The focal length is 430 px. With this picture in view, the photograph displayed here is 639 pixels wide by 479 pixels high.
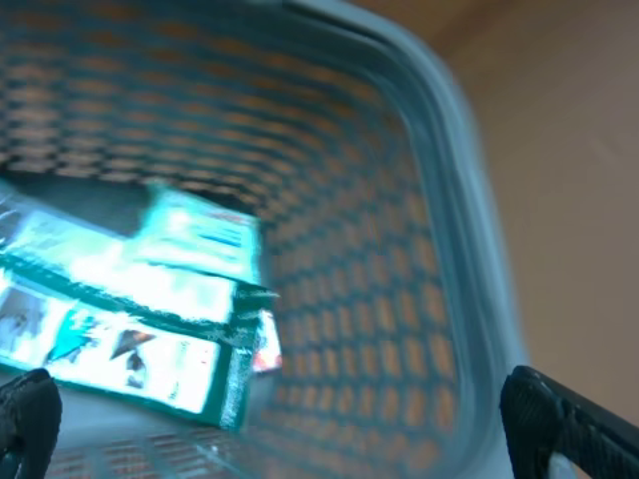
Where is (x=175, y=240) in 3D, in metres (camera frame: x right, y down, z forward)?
(-0.144, 0.001, 0.418)

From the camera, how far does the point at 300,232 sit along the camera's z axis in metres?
0.414

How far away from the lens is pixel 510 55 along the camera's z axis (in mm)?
621

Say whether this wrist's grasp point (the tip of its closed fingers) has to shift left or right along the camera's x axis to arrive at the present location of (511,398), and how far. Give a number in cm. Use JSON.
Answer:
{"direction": "right", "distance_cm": 4.9}

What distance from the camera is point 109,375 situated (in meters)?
0.347

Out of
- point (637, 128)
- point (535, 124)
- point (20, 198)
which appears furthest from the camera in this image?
point (535, 124)

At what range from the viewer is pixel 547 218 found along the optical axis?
586 millimetres

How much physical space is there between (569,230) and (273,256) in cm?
37.8

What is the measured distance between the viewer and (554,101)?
578 mm

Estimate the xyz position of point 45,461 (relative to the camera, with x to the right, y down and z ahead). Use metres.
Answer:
(-0.056, 0.046, 0.083)

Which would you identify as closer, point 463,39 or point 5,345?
point 5,345

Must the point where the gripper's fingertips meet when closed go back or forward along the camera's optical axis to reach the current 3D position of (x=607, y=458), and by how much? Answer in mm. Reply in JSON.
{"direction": "back", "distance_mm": 27}

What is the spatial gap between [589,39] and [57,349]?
667 millimetres

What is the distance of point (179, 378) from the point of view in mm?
374

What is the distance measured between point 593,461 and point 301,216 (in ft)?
1.157

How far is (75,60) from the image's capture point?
0.248 meters

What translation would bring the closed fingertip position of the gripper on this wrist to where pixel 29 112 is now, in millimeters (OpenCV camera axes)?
(-197, -125, 195)

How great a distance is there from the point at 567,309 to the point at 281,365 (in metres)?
0.377

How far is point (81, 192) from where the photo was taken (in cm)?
38.8

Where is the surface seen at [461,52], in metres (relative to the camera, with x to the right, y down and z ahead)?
(0.208, -0.277, 0.657)

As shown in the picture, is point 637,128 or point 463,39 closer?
point 637,128

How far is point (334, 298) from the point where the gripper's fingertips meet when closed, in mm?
276

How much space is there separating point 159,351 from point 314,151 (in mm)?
224

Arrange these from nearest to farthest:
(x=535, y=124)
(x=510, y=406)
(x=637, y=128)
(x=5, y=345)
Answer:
(x=510, y=406), (x=5, y=345), (x=637, y=128), (x=535, y=124)

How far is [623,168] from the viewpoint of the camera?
1.704 ft

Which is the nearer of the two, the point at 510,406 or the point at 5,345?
the point at 510,406

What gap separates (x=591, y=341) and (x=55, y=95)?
0.612m
